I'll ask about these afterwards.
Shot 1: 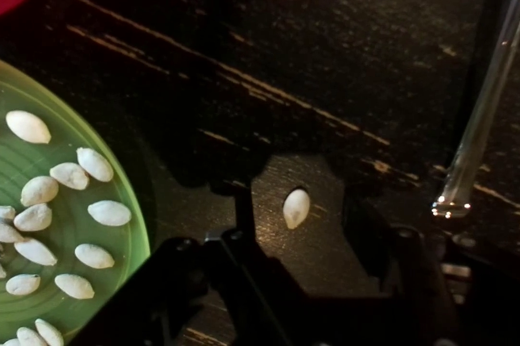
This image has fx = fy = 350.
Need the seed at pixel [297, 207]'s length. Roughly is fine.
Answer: 22 millimeters
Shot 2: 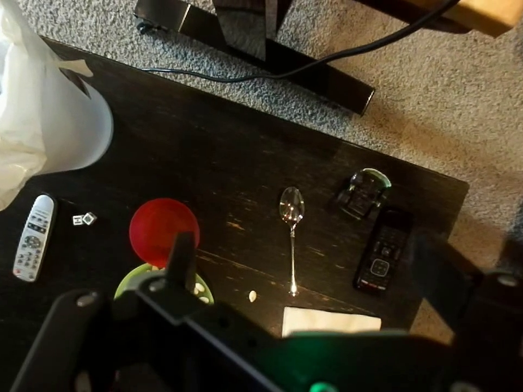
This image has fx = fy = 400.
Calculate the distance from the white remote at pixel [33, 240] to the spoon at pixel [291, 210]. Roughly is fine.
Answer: 478 millimeters
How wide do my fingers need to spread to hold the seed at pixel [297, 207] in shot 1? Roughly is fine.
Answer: 13 millimeters
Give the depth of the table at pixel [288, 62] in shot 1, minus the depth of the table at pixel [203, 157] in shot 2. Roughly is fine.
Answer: -556 millimeters
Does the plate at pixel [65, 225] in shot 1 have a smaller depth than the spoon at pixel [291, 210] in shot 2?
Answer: Yes
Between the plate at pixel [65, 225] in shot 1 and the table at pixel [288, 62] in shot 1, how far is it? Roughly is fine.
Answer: 131 millimeters
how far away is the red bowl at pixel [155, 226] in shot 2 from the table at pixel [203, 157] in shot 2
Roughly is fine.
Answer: 150 millimeters
